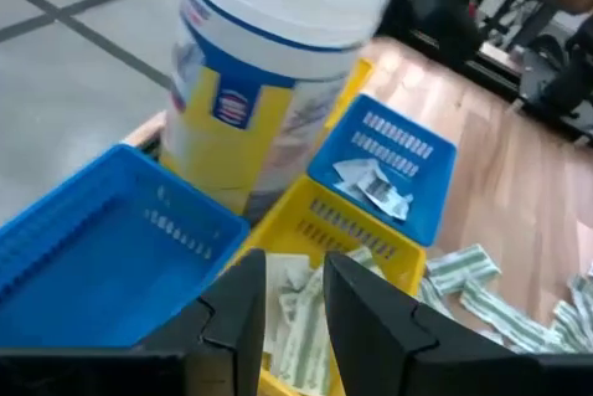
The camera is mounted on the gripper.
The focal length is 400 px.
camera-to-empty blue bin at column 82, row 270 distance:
27.3 cm.
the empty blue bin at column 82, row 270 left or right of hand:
Left.
